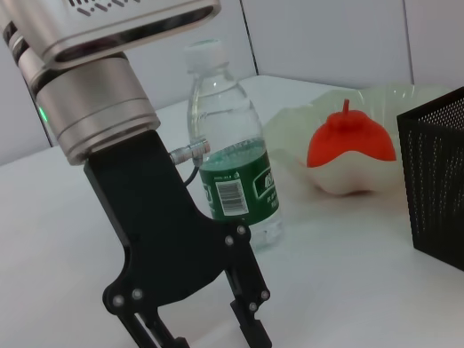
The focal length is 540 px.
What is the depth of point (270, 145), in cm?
58.1
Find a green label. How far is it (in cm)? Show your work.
Pixel: (240, 192)
Edges: (208, 200), (274, 183)
Apparent size = √((274 - 208)² + (200 - 183)²) = 68 px
Actual size ≈ 5.7 cm
Depth = focal length · actual size / apparent size = 540 · 5.7 / 68 = 45.3 cm
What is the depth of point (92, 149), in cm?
26.4
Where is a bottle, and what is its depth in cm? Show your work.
Pixel: (236, 174)
Edges: (201, 42), (256, 247)
Apparent size = √((256 - 201)² + (247 - 42)²) = 212 px
Actual size ≈ 17.4 cm
Depth = focal length · actual size / apparent size = 540 · 17.4 / 212 = 44.3 cm
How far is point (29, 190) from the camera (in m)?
0.706
